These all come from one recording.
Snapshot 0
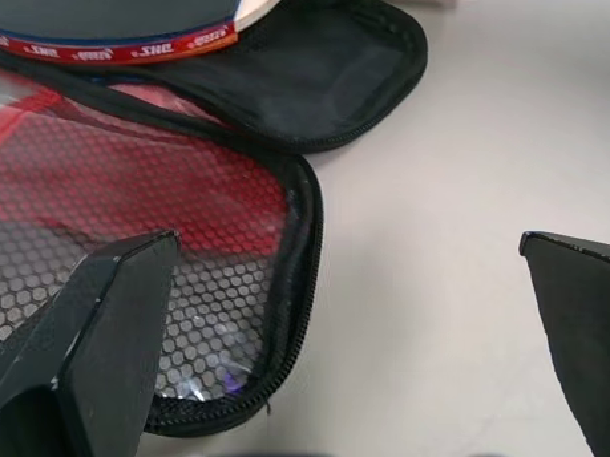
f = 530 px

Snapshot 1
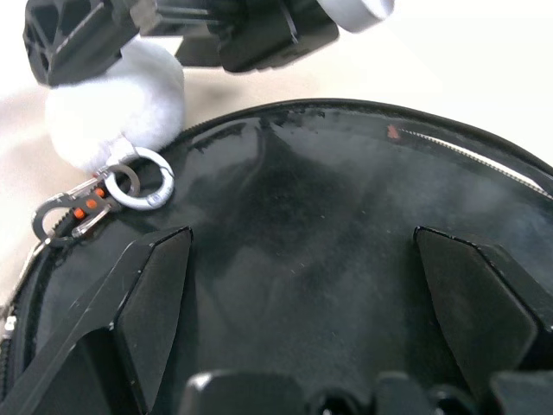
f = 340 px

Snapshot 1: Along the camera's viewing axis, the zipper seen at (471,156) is 12.1 centimeters out.
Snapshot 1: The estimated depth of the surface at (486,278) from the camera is 7.0 centimeters.
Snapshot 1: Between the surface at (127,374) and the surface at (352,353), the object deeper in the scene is the surface at (352,353).
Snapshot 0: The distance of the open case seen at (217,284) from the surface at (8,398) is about 10.0 centimeters.
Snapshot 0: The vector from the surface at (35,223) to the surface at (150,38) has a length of 9.2 centimeters.
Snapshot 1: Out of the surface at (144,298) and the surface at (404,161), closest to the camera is the surface at (144,298).
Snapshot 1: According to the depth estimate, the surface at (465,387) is 7.8 centimeters from the camera.
